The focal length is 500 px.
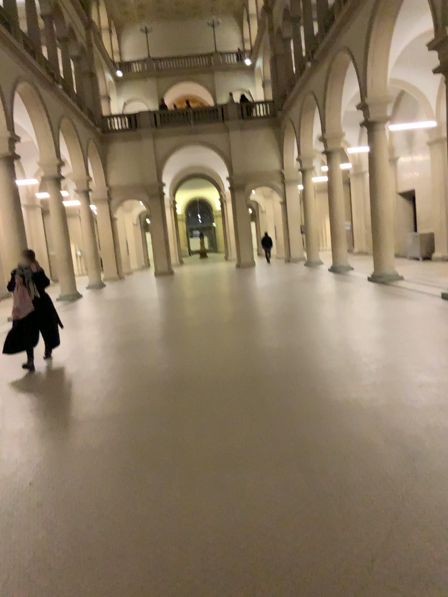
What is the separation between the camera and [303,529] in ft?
8.72

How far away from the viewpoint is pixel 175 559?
2504 mm

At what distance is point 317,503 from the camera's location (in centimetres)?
289

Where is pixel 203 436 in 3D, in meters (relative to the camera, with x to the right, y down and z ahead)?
(-0.16, 1.17, 4.04)

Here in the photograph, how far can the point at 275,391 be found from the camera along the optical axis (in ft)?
16.3

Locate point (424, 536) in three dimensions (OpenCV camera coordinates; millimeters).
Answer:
(1020, 1237, 2508)

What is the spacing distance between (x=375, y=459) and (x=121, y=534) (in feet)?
5.66

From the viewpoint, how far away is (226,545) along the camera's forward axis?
257 centimetres

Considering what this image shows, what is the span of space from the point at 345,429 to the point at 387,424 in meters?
0.34

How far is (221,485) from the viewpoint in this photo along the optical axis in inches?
126

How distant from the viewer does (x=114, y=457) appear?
3.80 metres

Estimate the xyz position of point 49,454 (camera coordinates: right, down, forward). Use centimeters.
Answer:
(-139, 130, 397)

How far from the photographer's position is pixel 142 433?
422 centimetres

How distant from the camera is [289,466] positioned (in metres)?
3.38
